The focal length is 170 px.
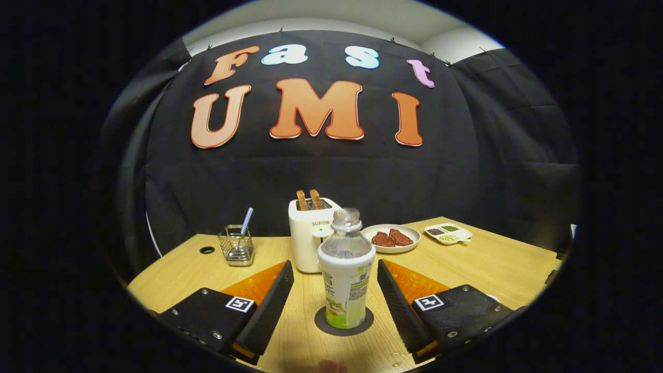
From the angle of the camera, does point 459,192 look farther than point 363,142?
Yes

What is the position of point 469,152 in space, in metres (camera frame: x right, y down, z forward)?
(0.758, -0.266, 0.722)

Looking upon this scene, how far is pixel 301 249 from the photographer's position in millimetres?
306

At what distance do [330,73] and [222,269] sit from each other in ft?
2.653

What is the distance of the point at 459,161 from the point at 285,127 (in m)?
0.847

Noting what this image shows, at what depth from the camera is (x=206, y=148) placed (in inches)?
17.68

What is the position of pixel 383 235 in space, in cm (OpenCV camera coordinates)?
(12.7, 13.1, 43.0)

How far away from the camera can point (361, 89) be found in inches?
21.15

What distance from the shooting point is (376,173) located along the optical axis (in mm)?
592

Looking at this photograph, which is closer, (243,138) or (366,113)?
(243,138)

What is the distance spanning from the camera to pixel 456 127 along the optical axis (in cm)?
69.0

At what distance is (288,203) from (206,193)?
0.311m

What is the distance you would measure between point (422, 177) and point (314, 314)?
68.2cm

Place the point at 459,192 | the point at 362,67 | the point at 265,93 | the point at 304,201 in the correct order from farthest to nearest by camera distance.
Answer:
the point at 459,192, the point at 362,67, the point at 265,93, the point at 304,201

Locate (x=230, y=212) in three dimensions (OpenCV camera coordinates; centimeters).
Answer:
(-36.1, 7.4, 50.0)

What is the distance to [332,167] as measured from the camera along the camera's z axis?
1.791ft

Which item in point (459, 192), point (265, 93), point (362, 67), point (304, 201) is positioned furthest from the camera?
point (459, 192)

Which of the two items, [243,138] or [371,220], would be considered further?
[371,220]

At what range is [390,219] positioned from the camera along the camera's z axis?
63.5cm

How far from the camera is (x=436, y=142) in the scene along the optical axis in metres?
0.663

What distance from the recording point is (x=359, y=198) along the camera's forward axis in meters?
0.586

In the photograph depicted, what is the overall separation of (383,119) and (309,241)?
0.559m

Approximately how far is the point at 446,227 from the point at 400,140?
0.409 meters
